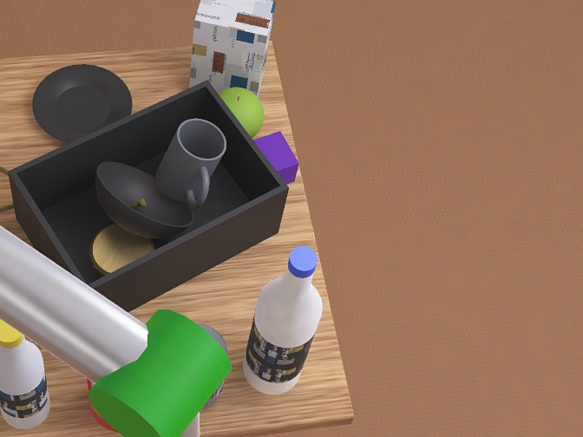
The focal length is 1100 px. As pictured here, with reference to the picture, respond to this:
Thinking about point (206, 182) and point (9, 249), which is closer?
point (9, 249)

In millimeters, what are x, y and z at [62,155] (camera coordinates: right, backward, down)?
(-298, -1423, -82)

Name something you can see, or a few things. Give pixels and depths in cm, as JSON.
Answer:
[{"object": "box", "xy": [231, 43], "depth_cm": 152.6}, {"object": "bowl", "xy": [131, 193], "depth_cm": 151.0}, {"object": "bottle", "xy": [19, 378], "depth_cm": 122.4}, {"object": "mug", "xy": [186, 168], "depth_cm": 144.8}]

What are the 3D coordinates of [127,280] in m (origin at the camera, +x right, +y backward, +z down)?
(-0.204, -1.365, 0.077)

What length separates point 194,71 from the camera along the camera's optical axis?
1593mm

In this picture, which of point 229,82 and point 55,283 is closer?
point 55,283

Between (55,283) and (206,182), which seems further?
(206,182)

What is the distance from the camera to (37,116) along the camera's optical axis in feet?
5.139

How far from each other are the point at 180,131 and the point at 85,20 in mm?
1239

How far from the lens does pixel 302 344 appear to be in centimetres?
129.2

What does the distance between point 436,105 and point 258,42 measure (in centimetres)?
116.2

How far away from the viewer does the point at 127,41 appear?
258.8 cm

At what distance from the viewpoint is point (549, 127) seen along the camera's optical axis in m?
2.617

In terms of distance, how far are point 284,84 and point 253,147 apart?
114.6 centimetres

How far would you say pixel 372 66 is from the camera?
2.643 metres

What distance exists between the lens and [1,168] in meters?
1.525

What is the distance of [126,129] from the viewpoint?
4.811ft

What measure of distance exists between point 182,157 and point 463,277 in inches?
43.07
